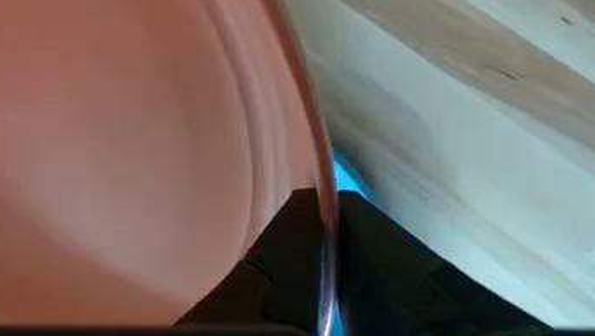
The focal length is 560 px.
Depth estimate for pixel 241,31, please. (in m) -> approx. 0.103m
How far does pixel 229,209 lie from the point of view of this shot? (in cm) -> approx. 12.6cm
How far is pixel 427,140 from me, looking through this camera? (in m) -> approx. 0.359m
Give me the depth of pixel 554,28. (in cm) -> approx. 28.4cm
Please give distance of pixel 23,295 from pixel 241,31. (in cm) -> approx. 11.5cm
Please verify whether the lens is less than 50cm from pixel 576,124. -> yes
